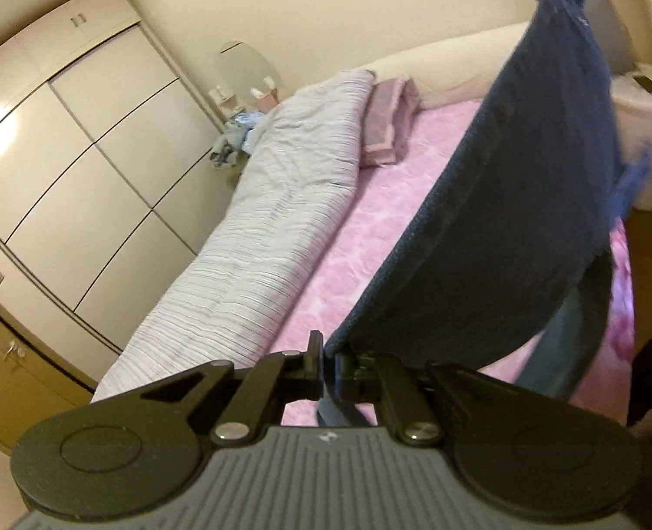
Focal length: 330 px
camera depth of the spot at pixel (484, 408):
6.5 centimetres
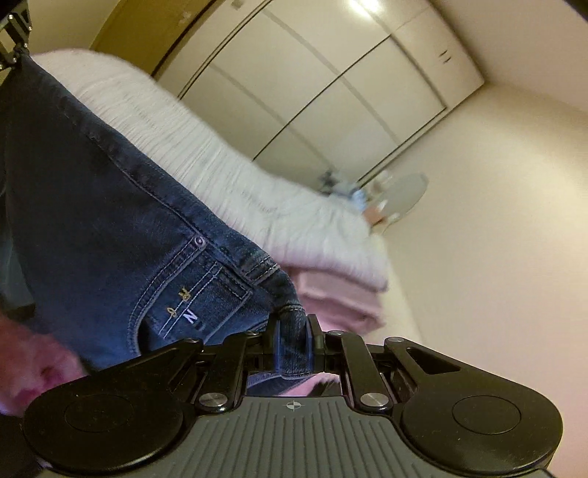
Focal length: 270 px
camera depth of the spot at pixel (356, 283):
121.3 centimetres
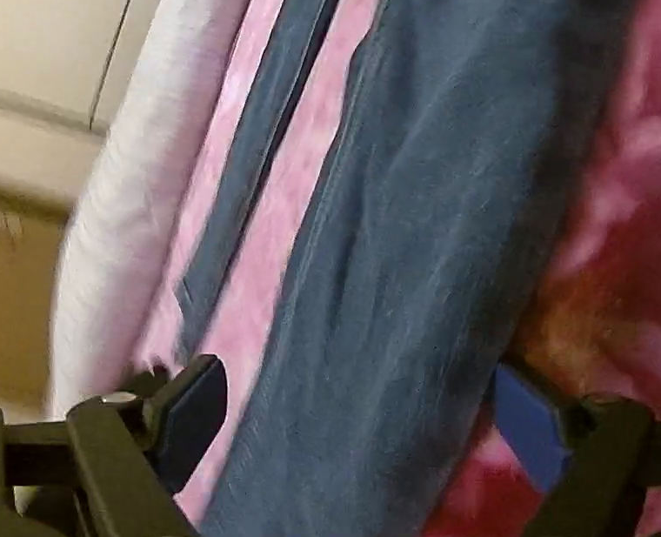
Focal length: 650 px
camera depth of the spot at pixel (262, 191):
48.3 centimetres
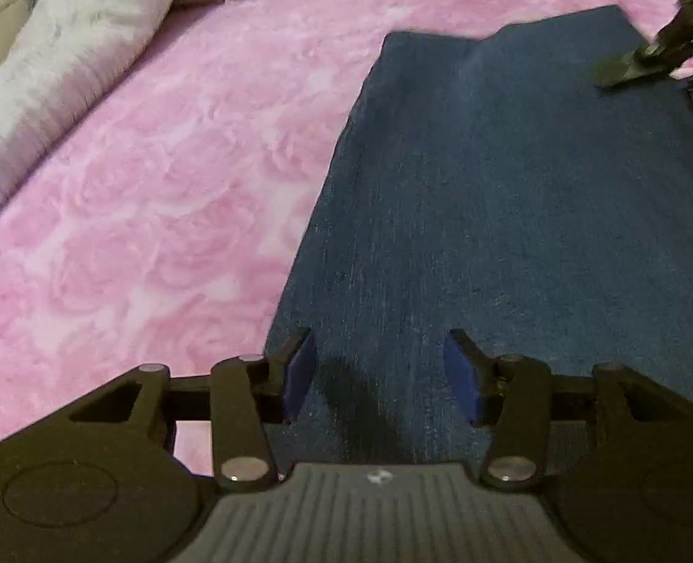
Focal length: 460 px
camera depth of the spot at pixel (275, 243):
31.5 centimetres
